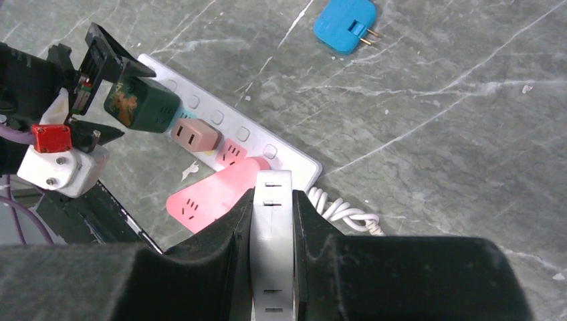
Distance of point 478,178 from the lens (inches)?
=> 12.4 inches
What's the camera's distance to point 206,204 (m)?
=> 0.338 meters
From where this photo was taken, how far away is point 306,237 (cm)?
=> 8.4 centimeters
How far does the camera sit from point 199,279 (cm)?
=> 5.4 centimeters
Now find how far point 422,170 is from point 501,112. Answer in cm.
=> 10.0 centimeters
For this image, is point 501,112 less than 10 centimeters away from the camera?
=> no
